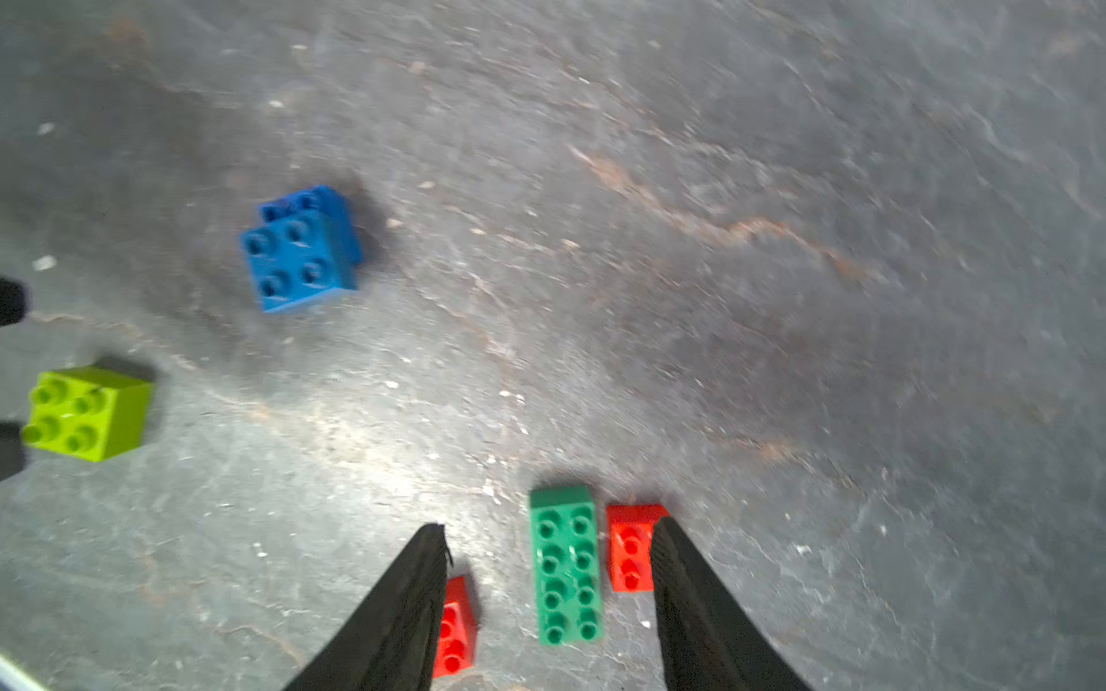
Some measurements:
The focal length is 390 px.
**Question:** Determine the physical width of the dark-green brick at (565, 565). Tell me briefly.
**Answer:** 31 mm wide.

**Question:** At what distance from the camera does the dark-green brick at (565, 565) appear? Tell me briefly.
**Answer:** Approximately 188 mm.

